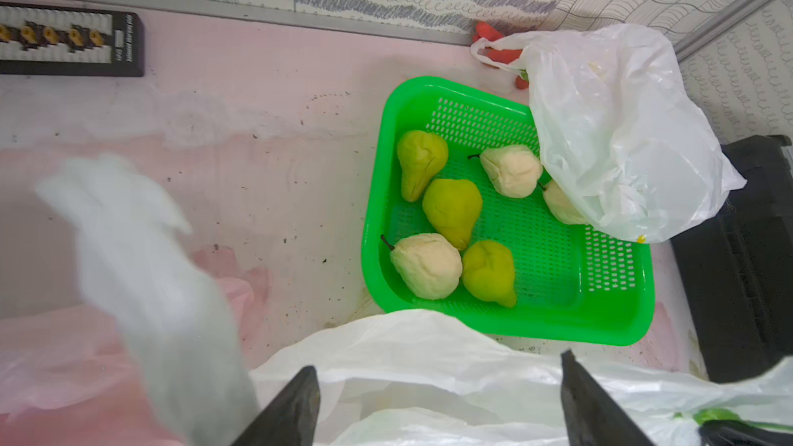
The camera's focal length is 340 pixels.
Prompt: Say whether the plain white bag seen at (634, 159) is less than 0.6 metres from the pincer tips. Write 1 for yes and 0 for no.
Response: 1

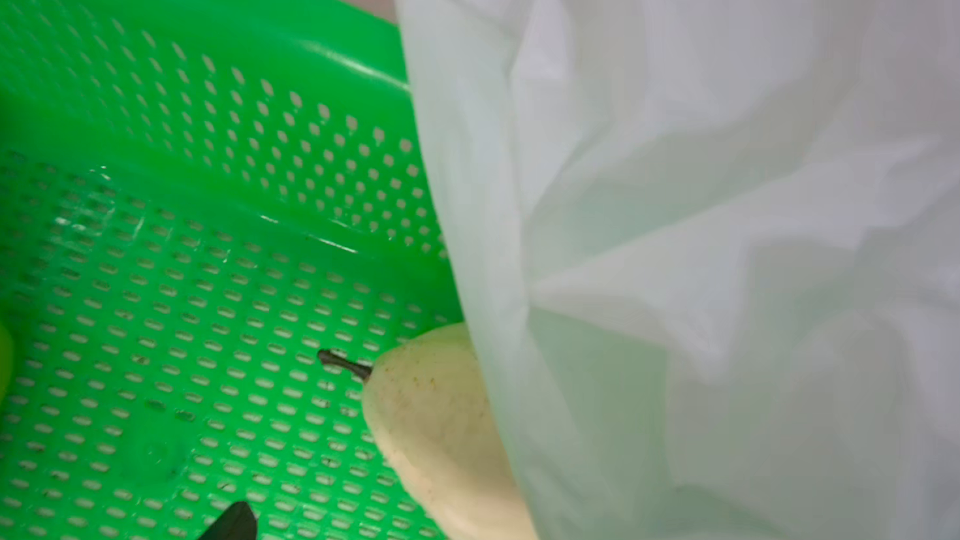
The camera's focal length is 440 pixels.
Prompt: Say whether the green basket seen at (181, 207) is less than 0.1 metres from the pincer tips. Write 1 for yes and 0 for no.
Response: 0

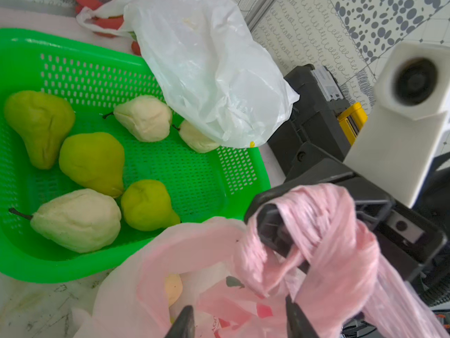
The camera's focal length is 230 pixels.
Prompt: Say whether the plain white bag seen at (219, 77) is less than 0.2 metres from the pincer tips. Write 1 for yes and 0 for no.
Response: 0

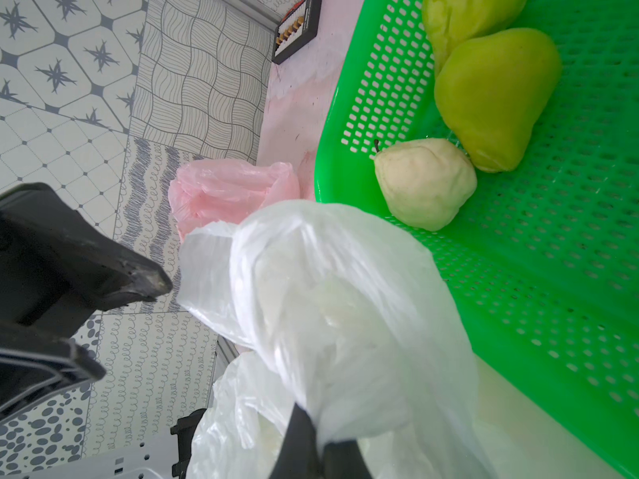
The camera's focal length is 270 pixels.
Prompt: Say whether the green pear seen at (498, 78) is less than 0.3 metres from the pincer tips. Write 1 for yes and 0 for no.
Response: 1

